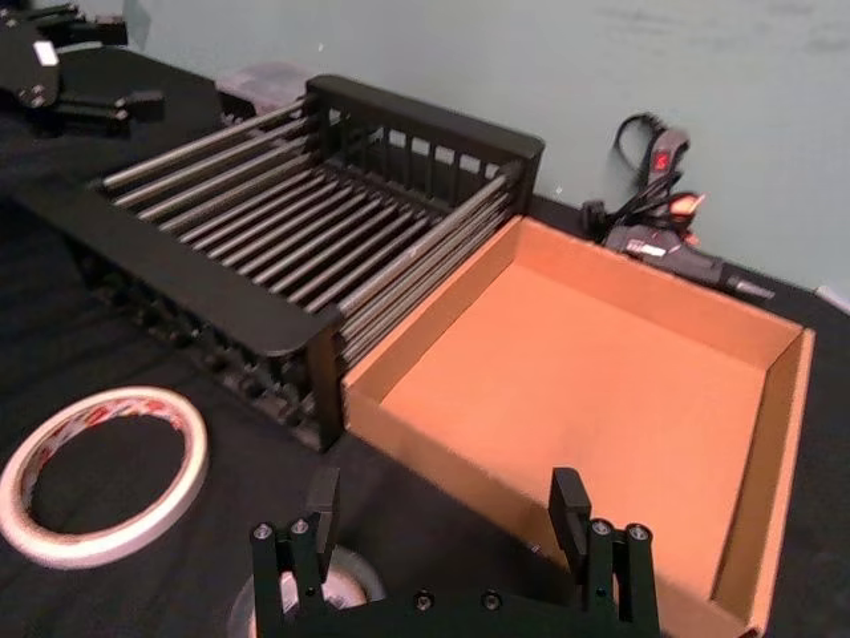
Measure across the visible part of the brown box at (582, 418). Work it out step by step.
Actual size ~ 20.4 cm
Edges: (386, 338), (788, 502)
Size in pixels = sqrt((788 - 386)**2 + (502 - 338)**2) = 434 px
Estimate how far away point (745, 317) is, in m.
0.328
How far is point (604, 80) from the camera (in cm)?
40.7
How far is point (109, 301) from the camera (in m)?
0.344
